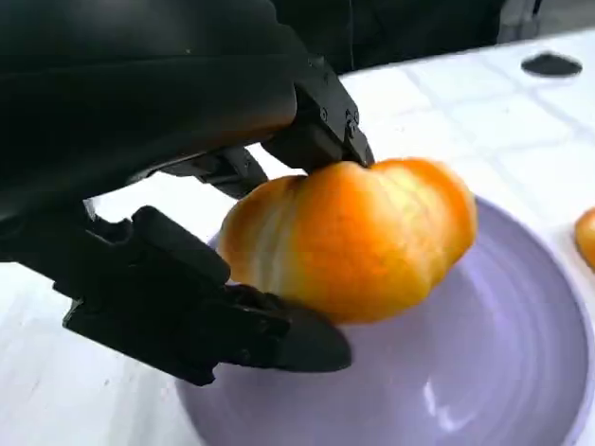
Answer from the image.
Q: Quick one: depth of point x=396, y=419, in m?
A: Around 0.162 m
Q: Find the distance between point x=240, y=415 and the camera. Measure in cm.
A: Around 16.6 cm
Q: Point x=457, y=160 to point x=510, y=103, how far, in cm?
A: Around 11.8 cm
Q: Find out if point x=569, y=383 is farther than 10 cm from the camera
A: Yes
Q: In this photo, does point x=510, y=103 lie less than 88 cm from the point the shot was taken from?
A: Yes
